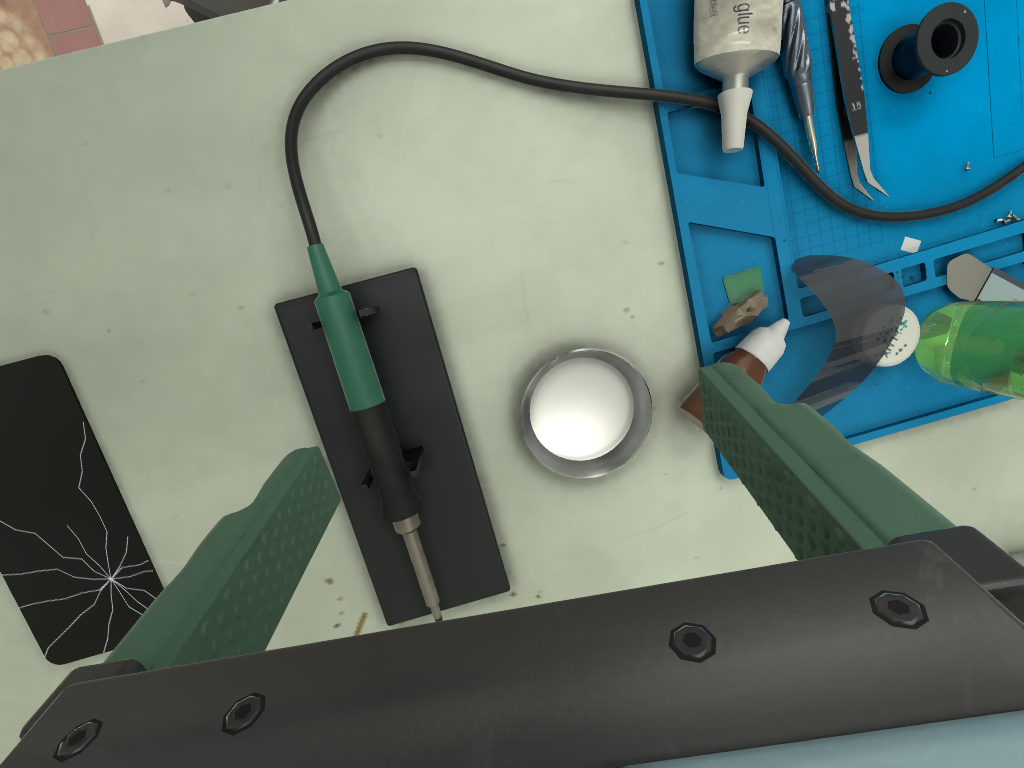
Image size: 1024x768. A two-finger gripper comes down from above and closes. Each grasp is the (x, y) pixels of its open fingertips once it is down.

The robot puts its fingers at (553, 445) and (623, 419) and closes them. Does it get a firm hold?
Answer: No

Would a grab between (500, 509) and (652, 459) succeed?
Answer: No

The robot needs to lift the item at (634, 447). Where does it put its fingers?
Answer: [[521, 465], [645, 352]]

